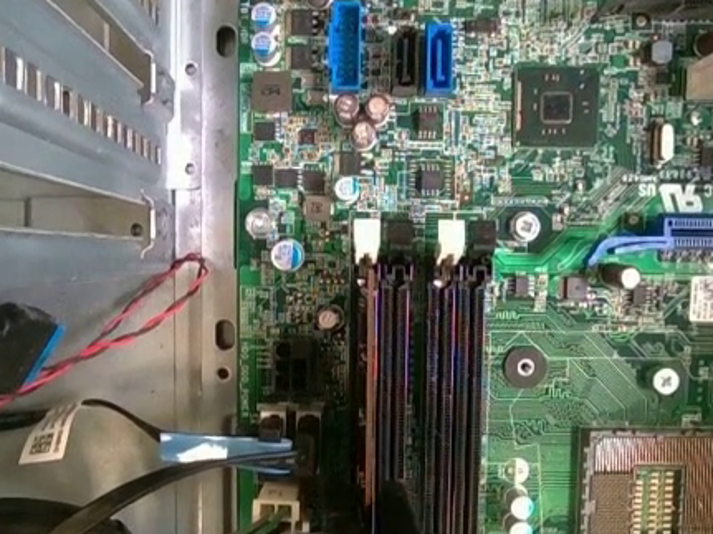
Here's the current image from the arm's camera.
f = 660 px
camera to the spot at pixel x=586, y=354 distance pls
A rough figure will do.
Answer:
From the viewpoint of this photo, the spot at pixel x=586, y=354 is 18cm away.
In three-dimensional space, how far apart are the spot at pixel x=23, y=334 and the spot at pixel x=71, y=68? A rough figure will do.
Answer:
distance from the spot at pixel x=23, y=334 to the spot at pixel x=71, y=68 is roughly 7cm
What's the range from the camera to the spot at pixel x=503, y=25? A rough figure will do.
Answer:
Seen from the camera, the spot at pixel x=503, y=25 lies at a depth of 18cm.
